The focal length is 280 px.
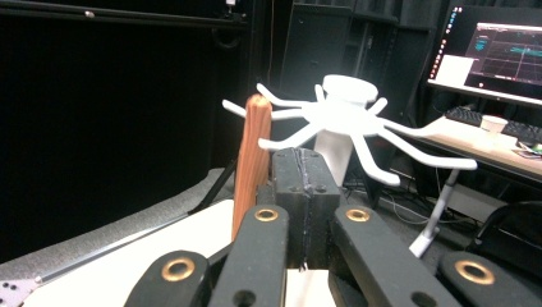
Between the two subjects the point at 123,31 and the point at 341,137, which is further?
the point at 123,31

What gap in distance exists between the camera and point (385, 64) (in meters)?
1.771

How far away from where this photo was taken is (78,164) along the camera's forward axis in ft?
3.731

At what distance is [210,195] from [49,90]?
862mm

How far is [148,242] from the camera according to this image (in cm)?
59.7

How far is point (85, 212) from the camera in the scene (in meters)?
1.237

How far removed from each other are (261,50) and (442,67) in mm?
898

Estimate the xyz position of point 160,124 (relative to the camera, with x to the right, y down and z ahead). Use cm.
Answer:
(-53.2, -13.8, 134.1)

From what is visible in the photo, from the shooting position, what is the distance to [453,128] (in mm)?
1165

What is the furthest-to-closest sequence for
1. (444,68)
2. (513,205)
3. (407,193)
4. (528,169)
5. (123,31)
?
(407,193)
(444,68)
(123,31)
(528,169)
(513,205)

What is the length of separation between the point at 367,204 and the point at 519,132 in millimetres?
939

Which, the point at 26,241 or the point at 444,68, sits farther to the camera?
the point at 444,68

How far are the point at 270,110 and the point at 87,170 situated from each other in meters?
1.307

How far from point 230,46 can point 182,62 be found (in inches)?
10.55

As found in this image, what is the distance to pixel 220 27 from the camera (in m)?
1.300

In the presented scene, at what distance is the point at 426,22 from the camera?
1.614 m

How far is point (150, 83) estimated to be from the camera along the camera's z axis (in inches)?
48.05

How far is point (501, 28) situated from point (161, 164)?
5.475 feet

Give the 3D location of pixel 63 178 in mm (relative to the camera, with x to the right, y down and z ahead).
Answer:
(-839, 102, 1116)

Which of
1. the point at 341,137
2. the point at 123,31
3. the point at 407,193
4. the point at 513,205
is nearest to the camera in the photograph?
the point at 341,137

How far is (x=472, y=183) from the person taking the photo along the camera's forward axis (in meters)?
1.474

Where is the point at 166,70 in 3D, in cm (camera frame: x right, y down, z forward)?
(-47.0, -37.3, 125.6)

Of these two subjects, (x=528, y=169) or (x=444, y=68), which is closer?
(x=528, y=169)
